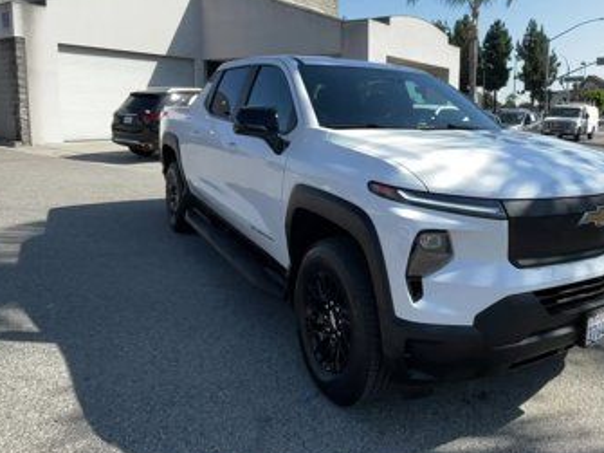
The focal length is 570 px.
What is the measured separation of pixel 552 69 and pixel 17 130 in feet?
183

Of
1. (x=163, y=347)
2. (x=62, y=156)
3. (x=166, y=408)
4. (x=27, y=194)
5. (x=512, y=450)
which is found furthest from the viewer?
(x=62, y=156)

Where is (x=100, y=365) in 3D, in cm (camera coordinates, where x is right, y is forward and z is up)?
(-112, 369, -77)

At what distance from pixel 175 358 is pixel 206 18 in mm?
19820

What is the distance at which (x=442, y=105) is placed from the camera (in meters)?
4.06

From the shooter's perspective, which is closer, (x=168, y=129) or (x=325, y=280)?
(x=325, y=280)

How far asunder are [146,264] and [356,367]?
10.7ft

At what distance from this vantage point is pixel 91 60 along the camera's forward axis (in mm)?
18734

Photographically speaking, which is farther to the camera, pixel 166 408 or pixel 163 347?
pixel 163 347

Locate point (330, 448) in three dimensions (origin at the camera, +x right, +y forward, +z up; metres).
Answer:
(0.15, 2.78, -1.00)

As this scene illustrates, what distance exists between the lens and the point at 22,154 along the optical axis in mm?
15544

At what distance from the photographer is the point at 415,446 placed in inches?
109

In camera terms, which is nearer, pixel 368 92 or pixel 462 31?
pixel 368 92

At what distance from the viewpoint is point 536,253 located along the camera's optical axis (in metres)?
2.51

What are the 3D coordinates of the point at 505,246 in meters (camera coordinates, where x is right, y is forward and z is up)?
(0.90, 2.45, -0.09)

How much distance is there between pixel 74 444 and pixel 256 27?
19.0m

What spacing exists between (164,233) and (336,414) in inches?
164

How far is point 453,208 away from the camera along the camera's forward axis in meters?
2.43

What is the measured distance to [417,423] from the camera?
2.94 m

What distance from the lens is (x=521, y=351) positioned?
247 centimetres

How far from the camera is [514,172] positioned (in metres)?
2.63

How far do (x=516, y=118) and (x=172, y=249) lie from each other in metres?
17.1

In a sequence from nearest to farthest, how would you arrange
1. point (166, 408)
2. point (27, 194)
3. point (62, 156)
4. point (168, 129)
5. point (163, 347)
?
1. point (166, 408)
2. point (163, 347)
3. point (168, 129)
4. point (27, 194)
5. point (62, 156)
